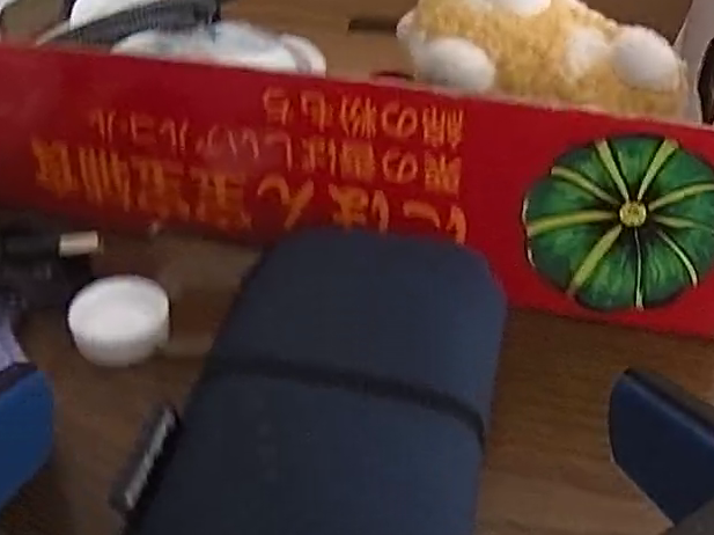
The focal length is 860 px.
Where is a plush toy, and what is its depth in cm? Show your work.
Pixel: (495, 20)
Edges: (414, 8), (673, 47)
Size in the image = √((673 - 414)² + (47 - 8)²) = 262 px
Physical size ≈ 8.8 cm
Distance = focal length × physical size / size in the image = 860 × 8.8 / 262 = 28.9 cm
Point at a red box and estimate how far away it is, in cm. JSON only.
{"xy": [593, 213], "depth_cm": 23.4}
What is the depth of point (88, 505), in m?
0.20
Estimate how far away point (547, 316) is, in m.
0.26
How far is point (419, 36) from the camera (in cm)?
28.8
